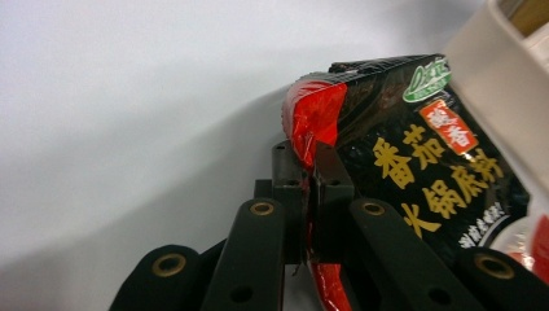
Question: distance from the packet @ (413, 175) to pixel (541, 193)? Report lengths in cm. Reply in plain English.
Answer: Roughly 14.0 cm in a straight line.

Question: distance from pixel (29, 38) to pixel (136, 36)? Report lengths in cm. Reply in plain English.
Answer: Roughly 4.7 cm in a straight line.

Question: distance from pixel (130, 187) to pixel (319, 210)? Report lengths in cm. Reply in plain English.
Answer: Roughly 8.5 cm in a straight line.

Question: distance from pixel (108, 293) to pixel (163, 210)? Report lengths in cm. Reply in plain English.
Answer: Roughly 3.5 cm in a straight line.

